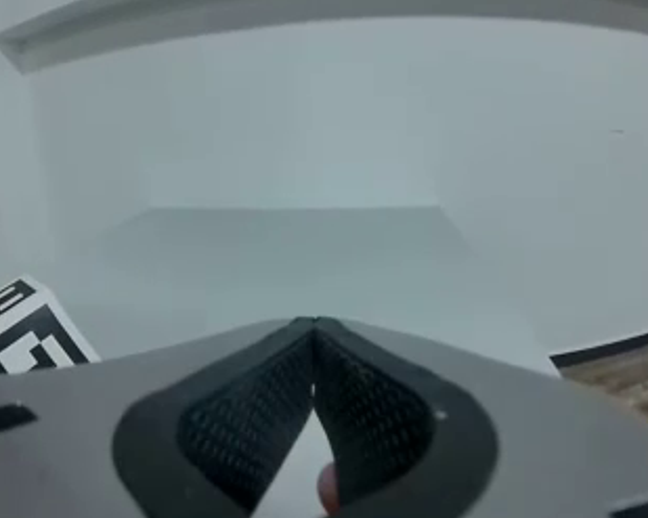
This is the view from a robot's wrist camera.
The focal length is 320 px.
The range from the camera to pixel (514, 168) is 922 millimeters.
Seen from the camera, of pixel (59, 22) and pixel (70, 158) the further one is pixel (70, 158).
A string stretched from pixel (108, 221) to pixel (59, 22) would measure 851 millimeters.
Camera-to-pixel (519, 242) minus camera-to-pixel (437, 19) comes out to 303 millimeters.
